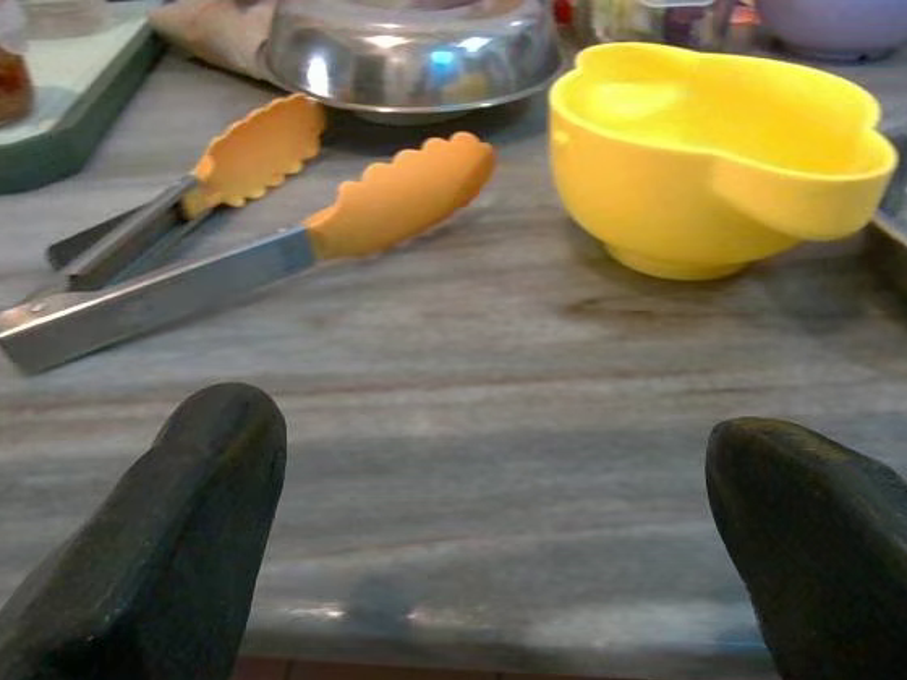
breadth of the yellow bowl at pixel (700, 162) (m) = 0.101
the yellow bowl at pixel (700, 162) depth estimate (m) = 0.189
